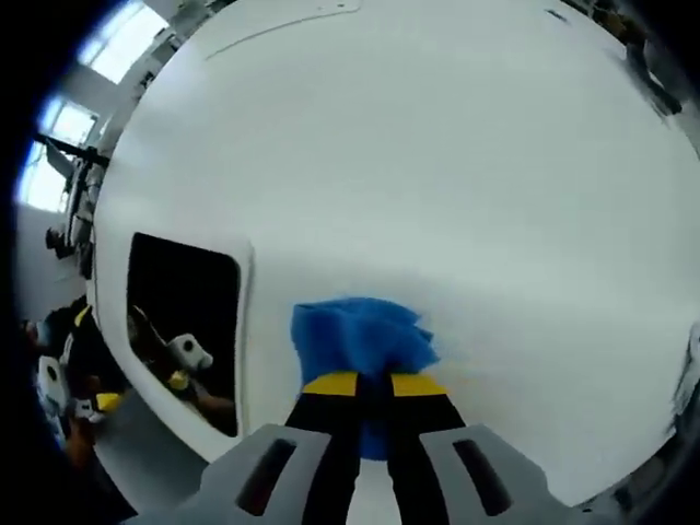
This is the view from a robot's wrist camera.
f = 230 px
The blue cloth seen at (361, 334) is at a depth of four inches.
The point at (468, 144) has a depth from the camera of five inches.
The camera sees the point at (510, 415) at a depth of four inches.
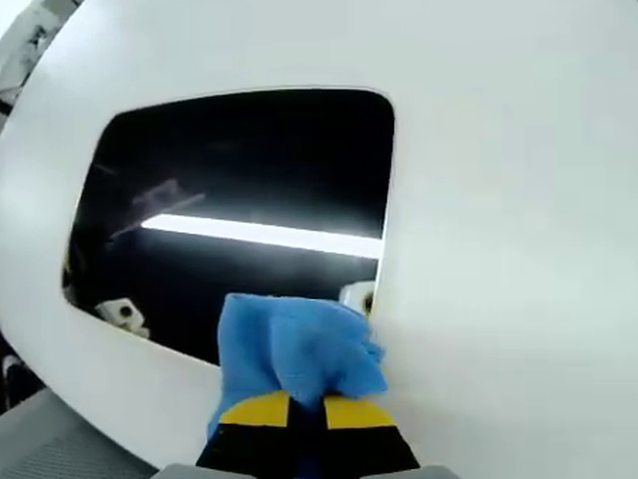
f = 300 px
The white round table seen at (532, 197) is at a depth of five inches.
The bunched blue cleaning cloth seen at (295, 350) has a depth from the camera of four inches.
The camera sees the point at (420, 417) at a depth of five inches.
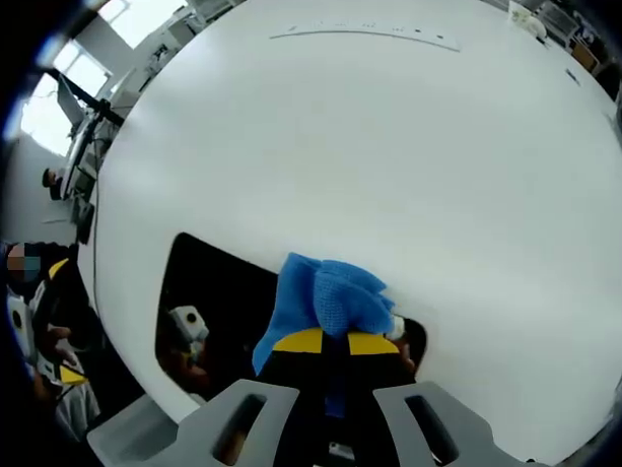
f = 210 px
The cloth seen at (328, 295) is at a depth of four inches.
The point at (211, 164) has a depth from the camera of eight inches.
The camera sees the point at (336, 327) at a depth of four inches.
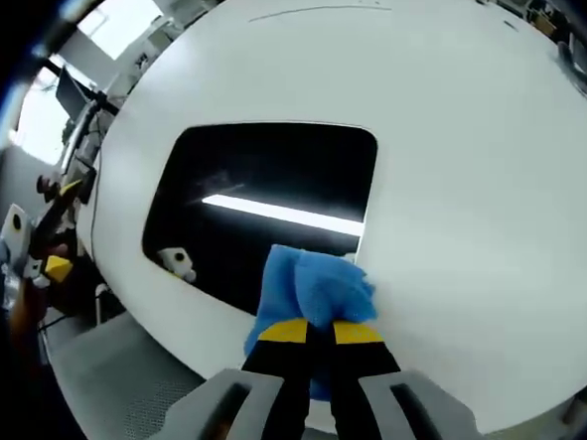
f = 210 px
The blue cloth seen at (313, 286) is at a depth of four inches.
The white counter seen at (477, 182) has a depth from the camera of five inches.
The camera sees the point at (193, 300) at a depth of seven inches.
